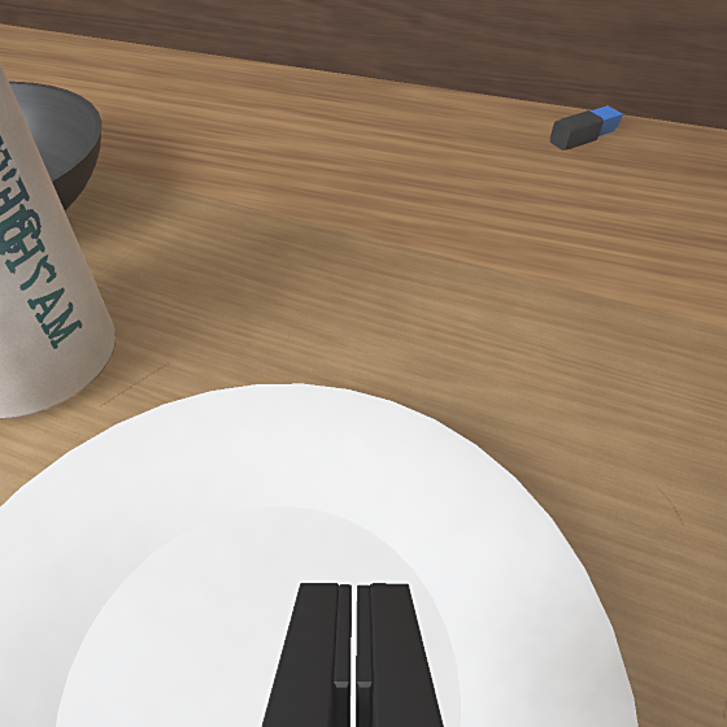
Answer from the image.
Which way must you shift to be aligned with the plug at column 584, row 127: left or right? right
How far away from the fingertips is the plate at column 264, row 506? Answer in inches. 3 in
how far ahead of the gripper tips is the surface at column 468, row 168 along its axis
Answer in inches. 10 in
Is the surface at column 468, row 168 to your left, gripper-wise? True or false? false
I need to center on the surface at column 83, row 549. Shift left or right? left
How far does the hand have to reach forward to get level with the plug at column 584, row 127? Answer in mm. 281 mm
